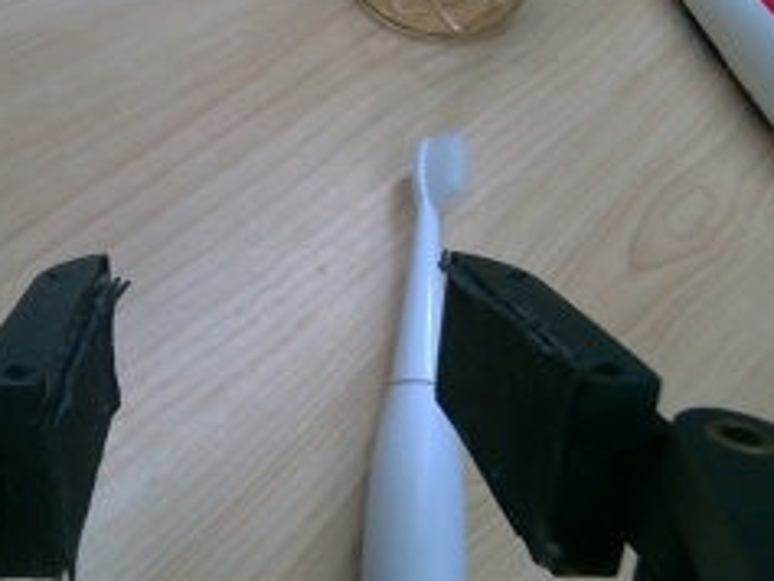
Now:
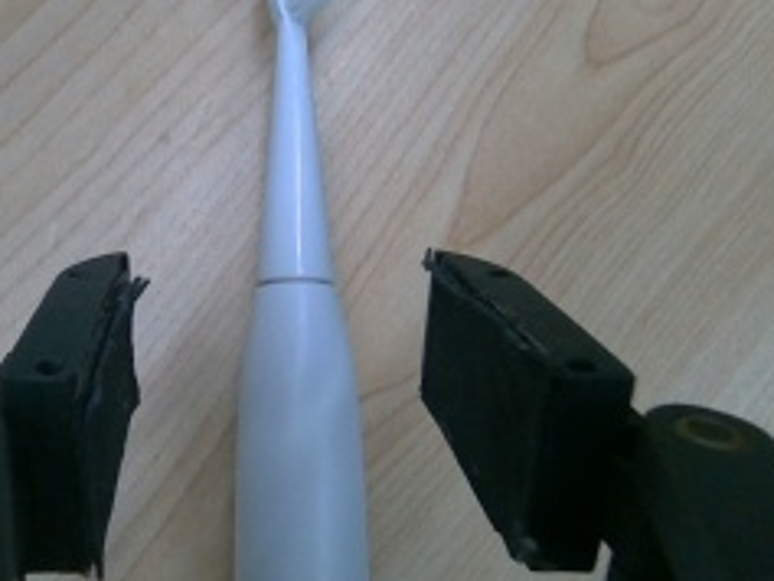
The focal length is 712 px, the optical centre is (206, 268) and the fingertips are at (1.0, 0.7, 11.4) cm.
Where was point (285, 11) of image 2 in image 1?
[426, 194]
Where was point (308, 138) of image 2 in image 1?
[434, 285]
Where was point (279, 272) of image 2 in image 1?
[408, 375]
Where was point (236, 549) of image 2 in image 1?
[362, 580]
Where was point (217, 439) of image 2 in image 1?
[347, 497]
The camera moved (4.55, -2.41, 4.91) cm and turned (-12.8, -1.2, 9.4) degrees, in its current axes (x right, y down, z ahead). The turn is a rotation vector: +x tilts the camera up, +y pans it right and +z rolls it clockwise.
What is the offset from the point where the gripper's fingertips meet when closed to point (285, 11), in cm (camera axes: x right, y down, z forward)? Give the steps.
Same point in image 1: (426, 194)
Lens distortion: small
Without the rotation = (426, 194) rotated by (12.8, 1.2, -9.4) degrees = (426, -13)
Shift in x = 426 - 285 = 141 px
Pixels from centre = 426 - 206 = 220 px
Depth = (focal length · move right - pixels from centre · move ahead) / shift = (712 · 4.55 - 220 · 4.91) / 141 = (3239.6 - 1080.2) / 141 = 2159.4 / 141 = 15.3 cm
Right of the camera = (x - centre x) · depth / focal length = (285 - 206) · 15.3 / 712 = 1.7 cm
Down from the camera = (y - centre y) · depth / focal length = (11 - 268) · 15.3 / 712 = -5.5 cm
Offset = (right, down, depth) - fingertips = (1.7, -5.5, 15.3) - (1.0, 0.7, 11.4) = (0.7, -6.2, 3.9) cm
Between the fingers? no
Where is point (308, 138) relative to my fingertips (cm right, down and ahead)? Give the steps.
Same point in image 1: (434, 285)
Lens distortion: small
Without the rotation = (434, 285) rotated by (12.8, 1.2, -9.4) degrees = (443, 84)
Shift in x = 443 - 308 = 135 px
Pixels from centre = 443 - 206 = 237 px
Depth = (focal length · move right - pixels from centre · move ahead) / shift = (712 · 4.55 - 237 · 4.91) / 135 = (3239.6 - 1163.67) / 135 = 2075.93 / 135 = 15.4 cm
Right of the camera = (x - centre x) · depth / focal length = (308 - 206) · 15.4 / 712 = 2.2 cm
Down from the camera = (y - centre y) · depth / focal length = (138 - 268) · 15.4 / 712 = -2.8 cm
Offset = (right, down, depth) - fingertips = (2.2, -2.8, 15.4) - (1.0, 0.7, 11.4) = (1.2, -3.5, 4.0) cm
Between the fingers? no
